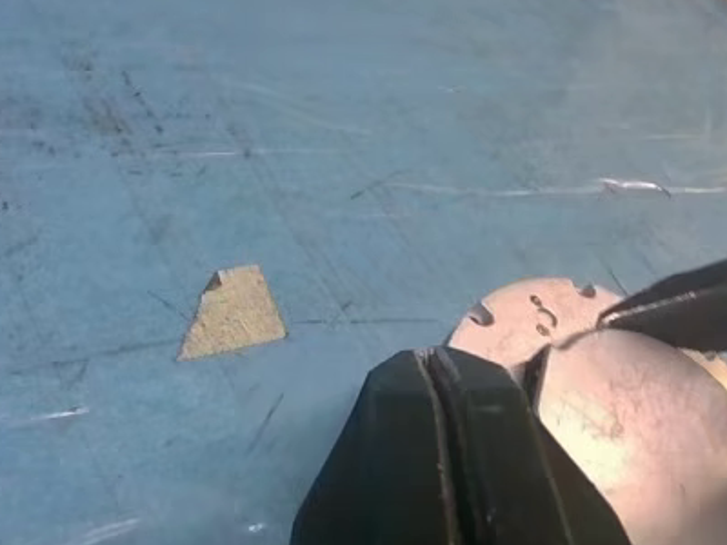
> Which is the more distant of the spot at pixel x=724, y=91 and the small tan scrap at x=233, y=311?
the spot at pixel x=724, y=91
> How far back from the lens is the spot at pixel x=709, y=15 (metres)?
0.578 m
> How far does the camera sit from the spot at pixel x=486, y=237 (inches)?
9.7 in
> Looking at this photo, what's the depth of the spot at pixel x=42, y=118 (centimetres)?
20.3 cm
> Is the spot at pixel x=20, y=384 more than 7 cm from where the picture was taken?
yes
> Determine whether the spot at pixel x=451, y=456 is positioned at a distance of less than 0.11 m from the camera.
yes
